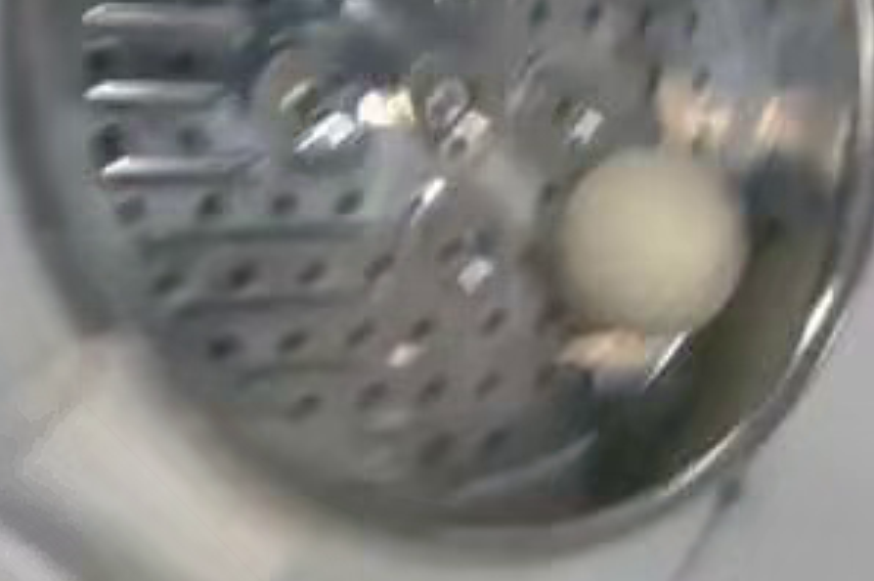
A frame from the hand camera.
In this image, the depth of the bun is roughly 36.4 centimeters.
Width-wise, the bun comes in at 6.9 centimeters.
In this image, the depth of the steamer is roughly 34.3 centimeters.
